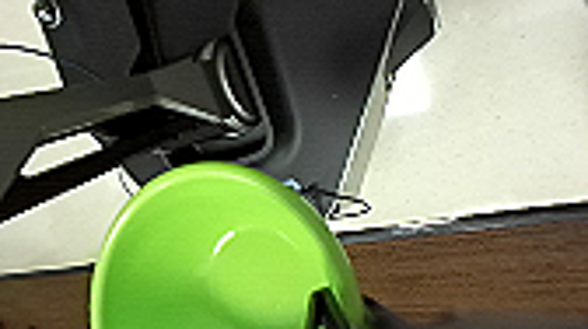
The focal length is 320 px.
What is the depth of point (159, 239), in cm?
18.6
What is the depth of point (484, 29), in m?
0.613
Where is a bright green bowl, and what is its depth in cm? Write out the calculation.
Pixel: (222, 250)
Opposite edges: (103, 245), (337, 245)
Span in the image = 337 - 103 = 234 px
True span ≈ 12.9 cm
Depth = focal length × true span / span in the image = 320 × 12.9 / 234 = 17.6 cm
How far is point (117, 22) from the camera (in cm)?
53.6
